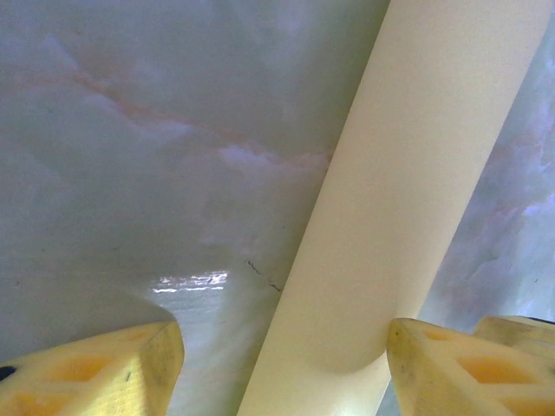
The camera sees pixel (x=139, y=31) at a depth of 6.7 centimeters.
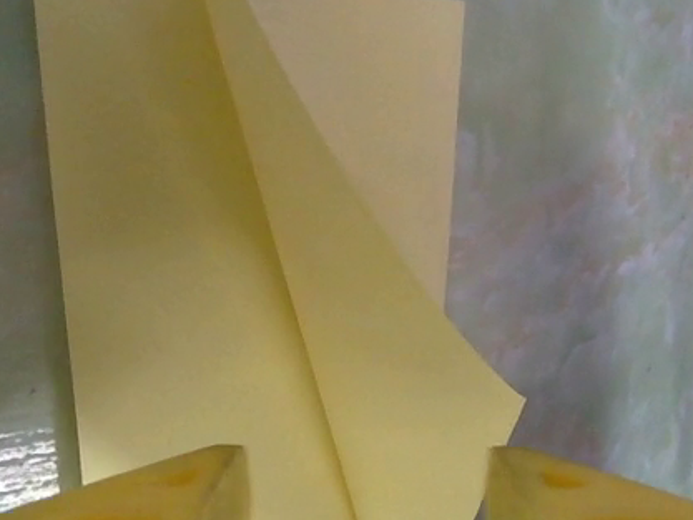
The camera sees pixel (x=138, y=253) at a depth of 11.3 centimeters.
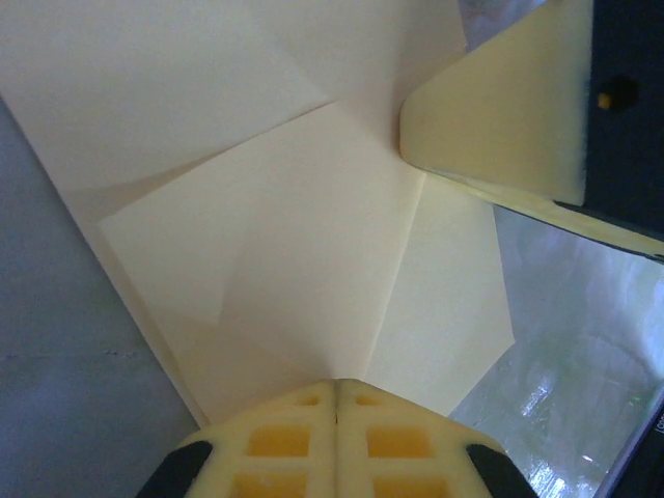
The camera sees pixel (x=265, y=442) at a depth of 7.2 centimeters.
